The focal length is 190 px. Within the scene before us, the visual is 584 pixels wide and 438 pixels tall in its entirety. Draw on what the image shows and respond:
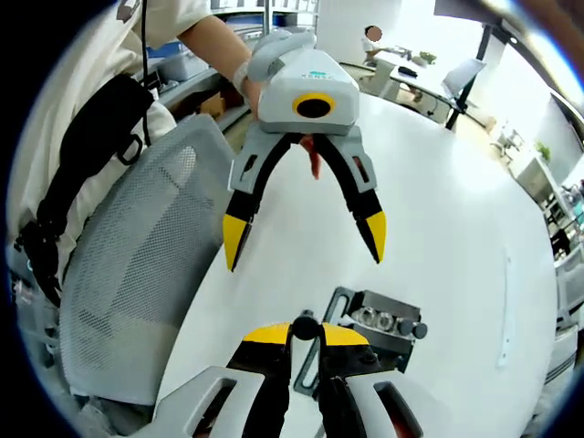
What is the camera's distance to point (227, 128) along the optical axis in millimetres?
1664

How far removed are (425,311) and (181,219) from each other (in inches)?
15.59

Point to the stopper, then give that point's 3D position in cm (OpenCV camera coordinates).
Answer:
(306,323), at (0.3, 6.3, 12.1)

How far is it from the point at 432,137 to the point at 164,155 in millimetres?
668

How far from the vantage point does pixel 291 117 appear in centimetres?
12.5

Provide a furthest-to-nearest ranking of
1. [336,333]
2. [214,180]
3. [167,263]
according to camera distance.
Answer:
1. [214,180]
2. [167,263]
3. [336,333]

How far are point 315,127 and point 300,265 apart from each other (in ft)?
0.590

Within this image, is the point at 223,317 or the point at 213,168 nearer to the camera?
the point at 223,317

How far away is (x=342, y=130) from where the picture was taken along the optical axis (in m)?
0.146

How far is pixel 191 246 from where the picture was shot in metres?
0.273

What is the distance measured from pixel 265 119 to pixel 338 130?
0.062 m

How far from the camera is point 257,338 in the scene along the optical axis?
0.263 feet

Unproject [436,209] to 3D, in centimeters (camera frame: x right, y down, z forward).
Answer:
(27.1, -4.4, 31.7)

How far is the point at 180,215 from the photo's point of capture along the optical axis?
9.86 inches

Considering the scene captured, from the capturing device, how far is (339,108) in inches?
4.46

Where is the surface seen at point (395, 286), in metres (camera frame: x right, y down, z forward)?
(0.137, 0.081, 0.249)

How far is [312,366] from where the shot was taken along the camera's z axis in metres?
0.198

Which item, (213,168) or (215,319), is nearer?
(215,319)
